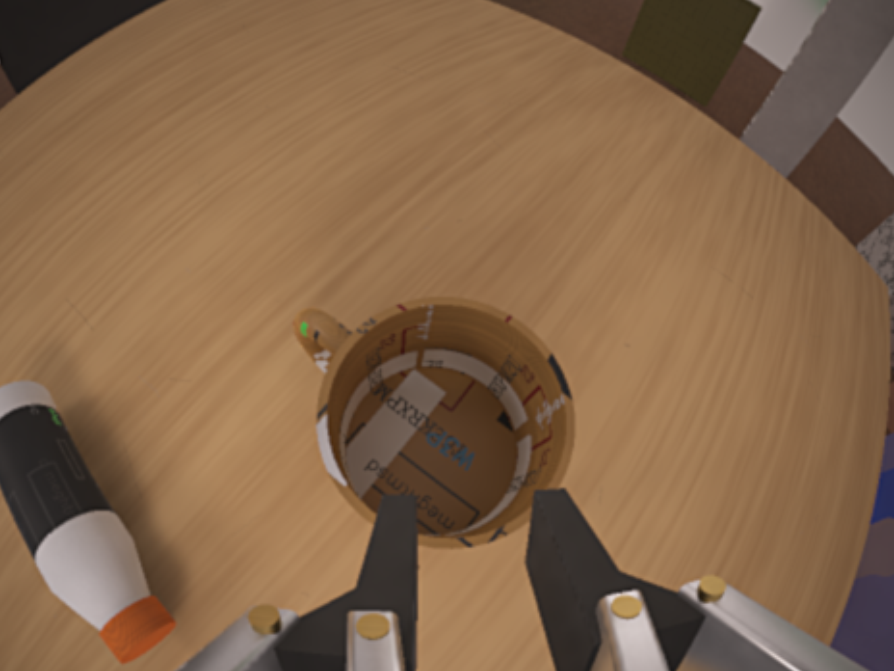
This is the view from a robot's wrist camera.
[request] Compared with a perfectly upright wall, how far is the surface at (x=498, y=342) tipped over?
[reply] 0 deg.
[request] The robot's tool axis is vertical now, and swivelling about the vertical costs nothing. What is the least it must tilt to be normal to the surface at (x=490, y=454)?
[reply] 0 deg.
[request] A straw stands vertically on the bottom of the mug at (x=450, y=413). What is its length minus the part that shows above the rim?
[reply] 0.055 metres.
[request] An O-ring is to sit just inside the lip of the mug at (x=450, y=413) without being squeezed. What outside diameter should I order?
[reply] 0.069 metres.
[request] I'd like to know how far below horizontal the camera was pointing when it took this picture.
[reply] 64 deg.
